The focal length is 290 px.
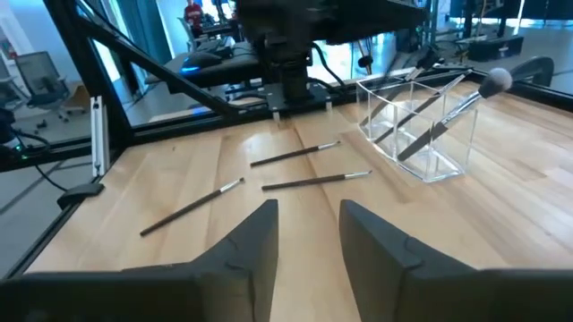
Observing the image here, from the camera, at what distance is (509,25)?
12.682ft

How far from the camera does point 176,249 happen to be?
0.29m

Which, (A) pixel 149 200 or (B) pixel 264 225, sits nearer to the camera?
(B) pixel 264 225

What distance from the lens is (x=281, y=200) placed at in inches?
13.39

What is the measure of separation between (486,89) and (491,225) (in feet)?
0.42

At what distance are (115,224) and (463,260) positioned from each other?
0.37 meters

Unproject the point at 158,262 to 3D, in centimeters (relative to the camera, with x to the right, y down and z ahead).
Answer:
(-12.2, 9.8, 28.2)

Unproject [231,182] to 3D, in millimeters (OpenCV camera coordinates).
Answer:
(-70, 27, 388)

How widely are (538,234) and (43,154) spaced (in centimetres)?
76.7

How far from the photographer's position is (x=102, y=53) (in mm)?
504

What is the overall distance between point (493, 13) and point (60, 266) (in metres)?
5.05

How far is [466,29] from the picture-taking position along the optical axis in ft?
12.48

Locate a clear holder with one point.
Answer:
(416,126)

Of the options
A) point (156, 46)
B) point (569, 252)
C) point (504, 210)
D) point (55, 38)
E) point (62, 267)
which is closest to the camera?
point (569, 252)

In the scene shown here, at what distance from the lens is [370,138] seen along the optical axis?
1.426ft

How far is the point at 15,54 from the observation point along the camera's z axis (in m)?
3.61

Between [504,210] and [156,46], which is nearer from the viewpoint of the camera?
[504,210]

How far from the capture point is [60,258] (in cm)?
31.0
